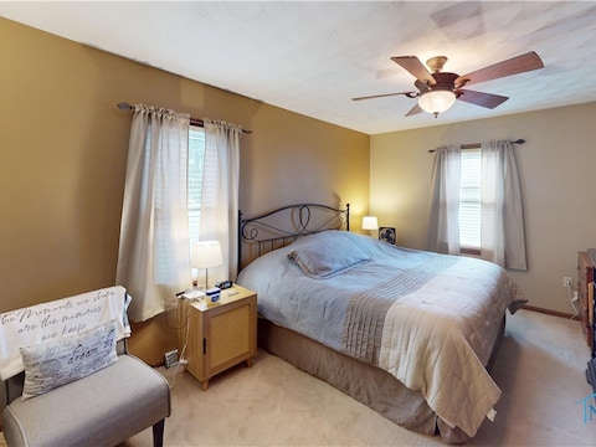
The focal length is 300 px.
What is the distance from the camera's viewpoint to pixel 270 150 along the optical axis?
338 centimetres

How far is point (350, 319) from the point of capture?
209 centimetres

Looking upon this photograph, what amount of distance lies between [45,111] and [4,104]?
18 centimetres

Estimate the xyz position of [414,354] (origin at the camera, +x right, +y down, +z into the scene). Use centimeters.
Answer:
(69, 77, 174)

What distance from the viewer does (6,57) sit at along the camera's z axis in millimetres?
1899

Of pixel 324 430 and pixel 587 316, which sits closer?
pixel 324 430

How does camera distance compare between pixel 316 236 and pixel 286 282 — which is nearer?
pixel 286 282

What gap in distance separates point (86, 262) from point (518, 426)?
10.0 feet

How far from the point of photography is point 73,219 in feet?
7.11

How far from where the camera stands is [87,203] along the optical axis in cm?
222

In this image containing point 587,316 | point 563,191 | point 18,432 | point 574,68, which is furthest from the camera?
point 563,191

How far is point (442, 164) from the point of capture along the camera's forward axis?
160 inches

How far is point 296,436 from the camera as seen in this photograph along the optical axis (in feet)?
5.99

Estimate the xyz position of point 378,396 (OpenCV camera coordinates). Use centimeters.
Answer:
(55, 117, 201)

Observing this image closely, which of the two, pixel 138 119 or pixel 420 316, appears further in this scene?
pixel 138 119

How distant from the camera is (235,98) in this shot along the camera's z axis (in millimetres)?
3026

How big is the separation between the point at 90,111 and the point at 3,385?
1.69 m

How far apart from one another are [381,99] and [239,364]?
9.49ft

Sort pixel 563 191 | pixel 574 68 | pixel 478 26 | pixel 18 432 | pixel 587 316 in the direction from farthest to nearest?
pixel 563 191, pixel 587 316, pixel 574 68, pixel 478 26, pixel 18 432

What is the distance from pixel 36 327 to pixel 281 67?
2.30m

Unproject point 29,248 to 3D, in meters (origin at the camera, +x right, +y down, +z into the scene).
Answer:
(-1.66, 0.16, 2.01)

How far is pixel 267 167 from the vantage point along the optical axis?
3.36 metres

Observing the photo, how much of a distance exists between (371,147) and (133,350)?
4.18 meters
